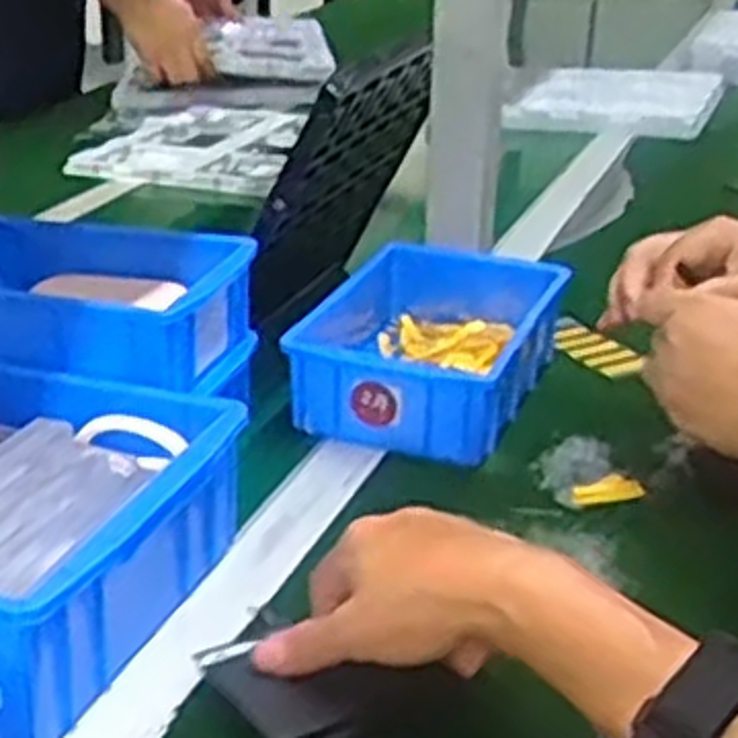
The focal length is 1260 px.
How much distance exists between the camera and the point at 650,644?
0.467 meters

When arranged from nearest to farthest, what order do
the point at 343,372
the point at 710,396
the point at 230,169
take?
1. the point at 710,396
2. the point at 343,372
3. the point at 230,169

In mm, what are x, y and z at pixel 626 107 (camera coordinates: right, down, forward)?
(364, -377, 1890)

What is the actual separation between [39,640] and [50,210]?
977 mm

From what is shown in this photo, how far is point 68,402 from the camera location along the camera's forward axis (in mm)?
682

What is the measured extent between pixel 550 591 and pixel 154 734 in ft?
0.611

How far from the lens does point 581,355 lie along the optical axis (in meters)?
1.000

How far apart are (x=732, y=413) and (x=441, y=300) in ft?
1.106

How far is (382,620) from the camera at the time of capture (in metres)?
0.504

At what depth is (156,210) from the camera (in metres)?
1.410

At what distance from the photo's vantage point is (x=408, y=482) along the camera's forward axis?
2.487ft

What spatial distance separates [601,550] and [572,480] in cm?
8.4

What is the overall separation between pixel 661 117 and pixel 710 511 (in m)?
1.193

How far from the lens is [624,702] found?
0.460 m

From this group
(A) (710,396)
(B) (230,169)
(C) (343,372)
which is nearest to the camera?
(A) (710,396)

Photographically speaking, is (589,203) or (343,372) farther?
(589,203)

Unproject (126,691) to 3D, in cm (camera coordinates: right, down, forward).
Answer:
(-10.8, 14.4, 55.5)

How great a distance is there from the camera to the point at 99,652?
54.8cm

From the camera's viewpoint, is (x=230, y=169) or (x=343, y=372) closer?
(x=343, y=372)

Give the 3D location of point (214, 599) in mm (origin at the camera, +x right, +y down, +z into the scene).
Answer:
(-76, 113, 615)

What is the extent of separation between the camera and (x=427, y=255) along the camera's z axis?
95.8 centimetres

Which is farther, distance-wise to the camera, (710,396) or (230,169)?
(230,169)

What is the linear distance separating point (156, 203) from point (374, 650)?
3.169ft
